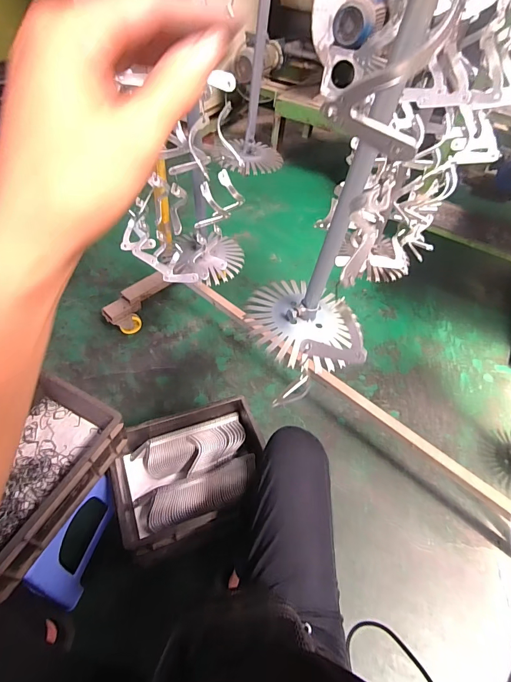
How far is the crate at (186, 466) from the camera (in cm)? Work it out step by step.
Edge pixels: (111, 490), (263, 445)
True size ~ 36.9 cm
Size in the image = sqrt((263 - 111)**2 + (490 - 445)**2) = 159 px
Focal length ~ 360 px
Distance from the camera = focal length * true size / size in the image = 360 * 36.9 / 159 = 83.5 cm
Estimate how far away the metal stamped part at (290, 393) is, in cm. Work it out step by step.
Edge pixels: (273, 407), (307, 374)
True size ~ 6.8 cm
Size in the image = sqrt((307 - 273)**2 + (407 - 374)**2) = 47 px
Distance from the camera = focal length * true size / size in the image = 360 * 6.8 / 47 = 52.1 cm
